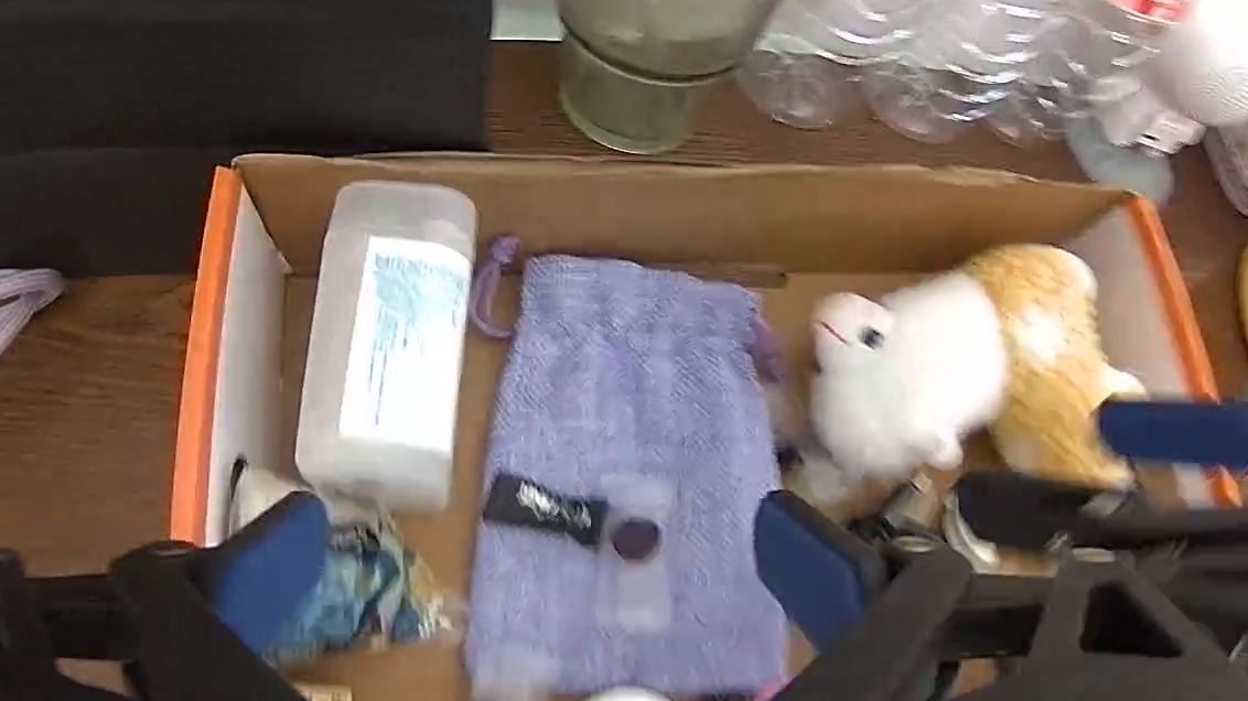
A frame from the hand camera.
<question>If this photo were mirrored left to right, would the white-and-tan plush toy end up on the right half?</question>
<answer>no</answer>
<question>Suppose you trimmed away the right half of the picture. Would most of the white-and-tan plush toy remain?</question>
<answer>no</answer>
